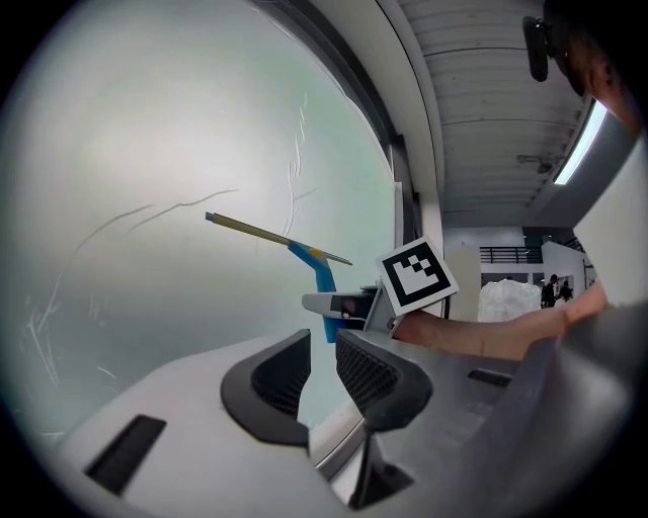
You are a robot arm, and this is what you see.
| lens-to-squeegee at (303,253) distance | 25.1 centimeters |
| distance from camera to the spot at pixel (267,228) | 23.2 centimeters |
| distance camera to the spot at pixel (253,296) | 21.2 centimeters |
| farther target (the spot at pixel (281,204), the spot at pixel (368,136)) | the spot at pixel (368,136) |
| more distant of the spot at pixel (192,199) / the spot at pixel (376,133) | the spot at pixel (376,133) |
